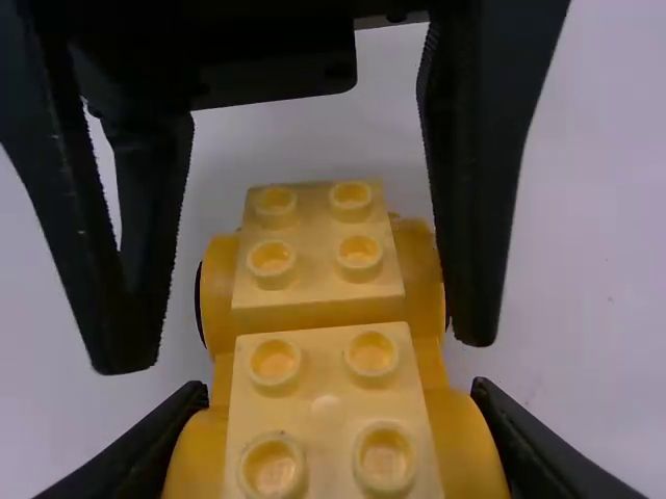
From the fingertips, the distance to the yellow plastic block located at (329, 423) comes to 3 cm.
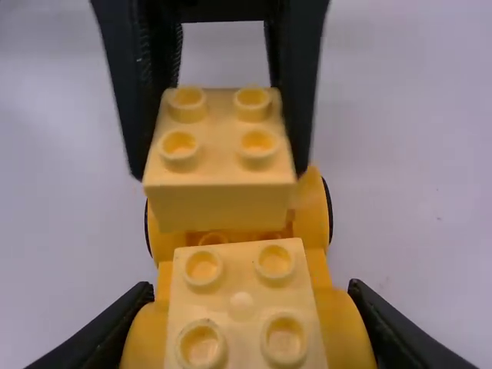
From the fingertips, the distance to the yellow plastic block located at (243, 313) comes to 3 cm.
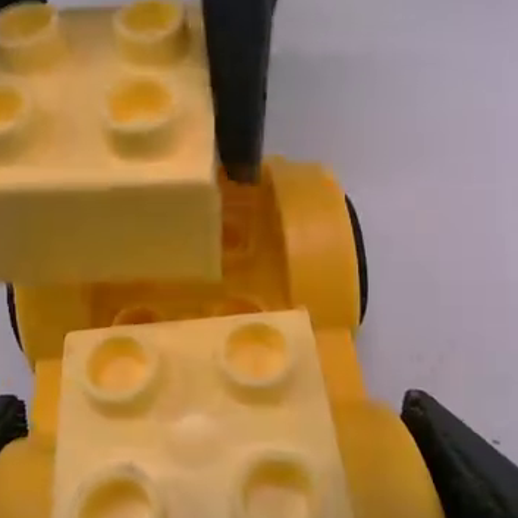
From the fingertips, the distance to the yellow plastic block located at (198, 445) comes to 3 cm.
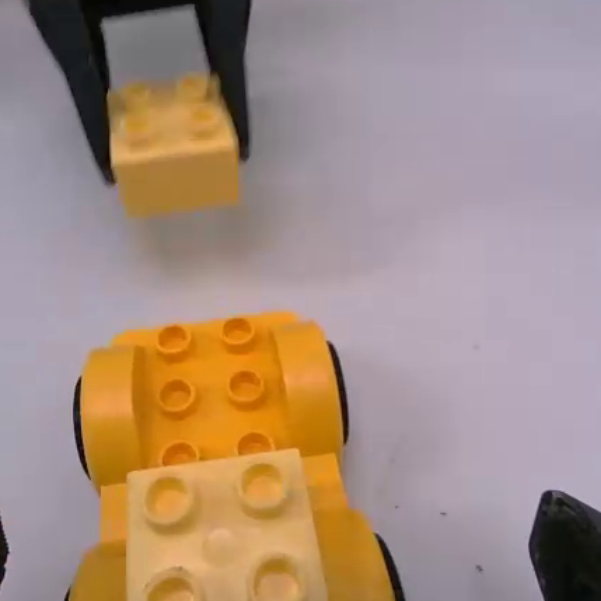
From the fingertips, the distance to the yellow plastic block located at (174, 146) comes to 10 cm.
